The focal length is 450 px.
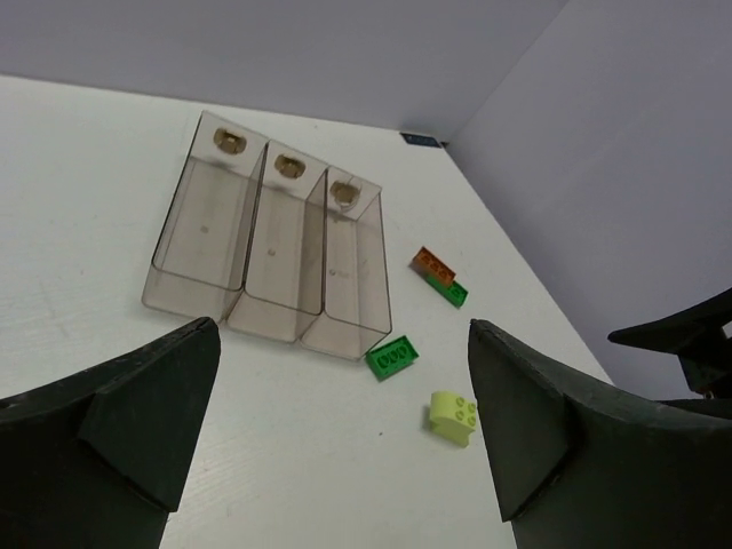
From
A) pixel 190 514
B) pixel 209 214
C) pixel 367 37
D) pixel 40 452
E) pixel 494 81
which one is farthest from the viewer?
pixel 494 81

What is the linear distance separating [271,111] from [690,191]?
2.140ft

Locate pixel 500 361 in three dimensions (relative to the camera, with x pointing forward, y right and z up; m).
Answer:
(0.114, 0.036, -0.021)

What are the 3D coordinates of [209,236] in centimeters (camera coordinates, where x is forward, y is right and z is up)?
(48.9, -16.1, 4.6)

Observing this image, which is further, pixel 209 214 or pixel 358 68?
pixel 358 68

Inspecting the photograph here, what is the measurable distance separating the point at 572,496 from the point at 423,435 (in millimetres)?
428

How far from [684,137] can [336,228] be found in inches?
21.75

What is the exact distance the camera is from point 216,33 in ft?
1.79

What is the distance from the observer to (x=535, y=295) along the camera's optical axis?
773 mm

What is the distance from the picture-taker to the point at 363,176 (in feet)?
2.34

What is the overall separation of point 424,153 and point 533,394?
823 millimetres

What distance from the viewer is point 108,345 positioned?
1.215 feet

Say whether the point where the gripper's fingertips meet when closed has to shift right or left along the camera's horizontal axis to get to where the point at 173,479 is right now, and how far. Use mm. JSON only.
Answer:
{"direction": "left", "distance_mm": 42}

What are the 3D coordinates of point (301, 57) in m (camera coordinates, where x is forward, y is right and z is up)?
(0.629, -0.079, 0.311)

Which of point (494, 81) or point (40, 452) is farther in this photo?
point (494, 81)

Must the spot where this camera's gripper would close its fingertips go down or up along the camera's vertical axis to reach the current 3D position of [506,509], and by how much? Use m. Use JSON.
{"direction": "down", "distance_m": 0.040}

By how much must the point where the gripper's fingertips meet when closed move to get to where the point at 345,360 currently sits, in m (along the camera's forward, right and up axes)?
(0.338, -0.007, -0.072)

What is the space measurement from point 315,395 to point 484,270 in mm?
405

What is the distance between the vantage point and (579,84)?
0.78 m

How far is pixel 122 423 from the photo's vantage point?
9.0 centimetres

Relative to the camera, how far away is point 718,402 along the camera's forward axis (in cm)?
35.0

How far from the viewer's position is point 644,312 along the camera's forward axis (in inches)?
29.23

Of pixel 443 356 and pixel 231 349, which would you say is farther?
pixel 443 356

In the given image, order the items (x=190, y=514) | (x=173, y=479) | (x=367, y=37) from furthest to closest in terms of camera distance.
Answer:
(x=367, y=37) → (x=190, y=514) → (x=173, y=479)

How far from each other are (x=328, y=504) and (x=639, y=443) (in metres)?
0.38

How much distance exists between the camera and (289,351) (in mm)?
458

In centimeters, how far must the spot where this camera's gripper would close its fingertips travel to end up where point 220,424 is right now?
27.8
